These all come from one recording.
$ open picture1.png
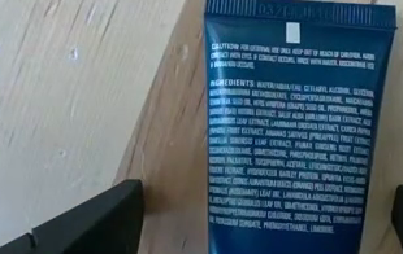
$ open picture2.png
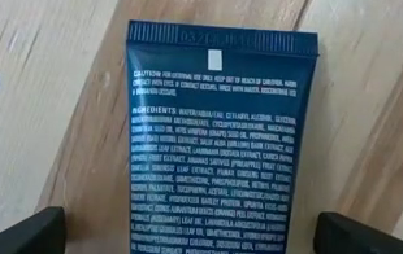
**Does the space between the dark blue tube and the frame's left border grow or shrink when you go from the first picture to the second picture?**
Shrink

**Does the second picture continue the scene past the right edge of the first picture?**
Yes

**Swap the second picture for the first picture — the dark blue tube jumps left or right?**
Right

